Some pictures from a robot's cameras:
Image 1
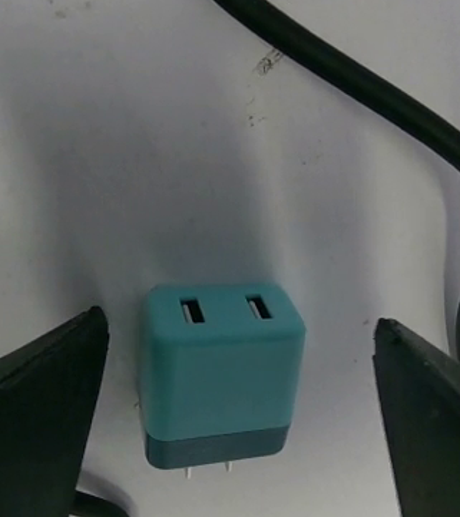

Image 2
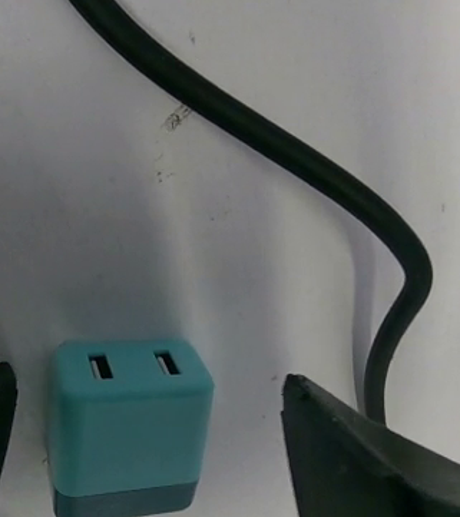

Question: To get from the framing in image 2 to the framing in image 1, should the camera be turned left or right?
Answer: left

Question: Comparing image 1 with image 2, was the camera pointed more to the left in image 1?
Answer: yes

